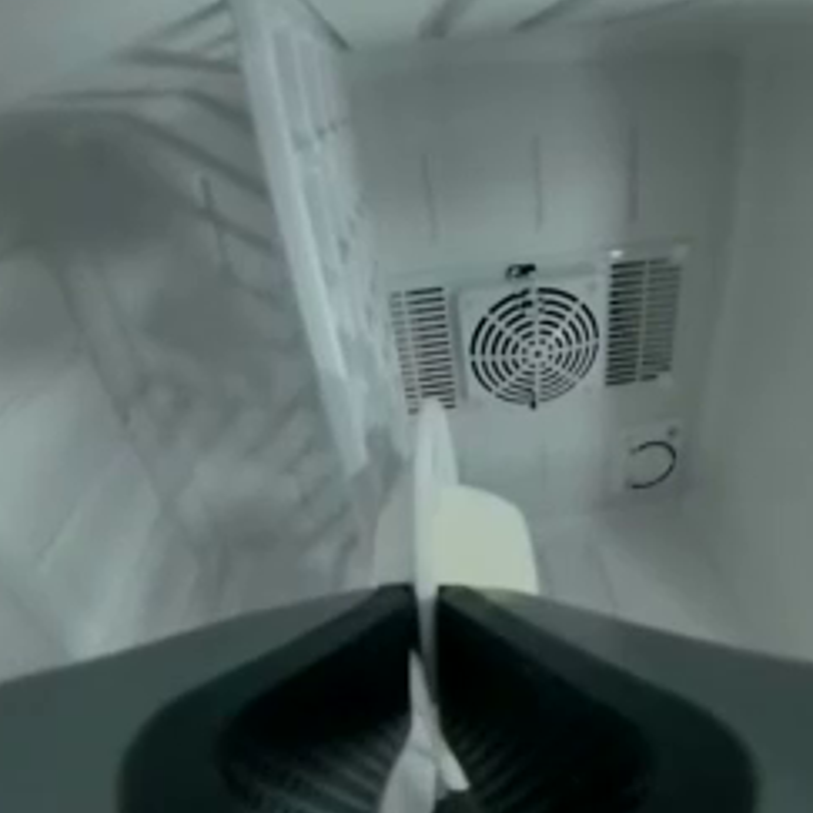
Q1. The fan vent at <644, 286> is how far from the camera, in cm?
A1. 29

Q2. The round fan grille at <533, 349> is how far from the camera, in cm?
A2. 30

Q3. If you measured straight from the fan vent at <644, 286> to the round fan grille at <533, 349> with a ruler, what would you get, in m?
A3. 0.08

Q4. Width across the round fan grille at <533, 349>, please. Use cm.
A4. 8

